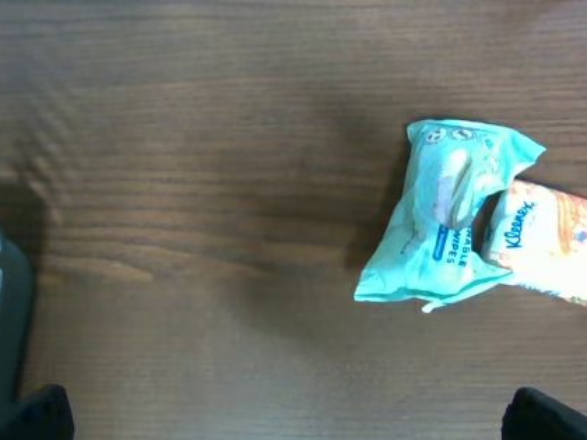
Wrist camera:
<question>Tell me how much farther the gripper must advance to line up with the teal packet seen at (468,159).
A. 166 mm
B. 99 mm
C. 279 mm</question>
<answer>A.</answer>
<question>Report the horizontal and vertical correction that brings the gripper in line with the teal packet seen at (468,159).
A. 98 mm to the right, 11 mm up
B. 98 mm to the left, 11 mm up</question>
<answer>A.</answer>
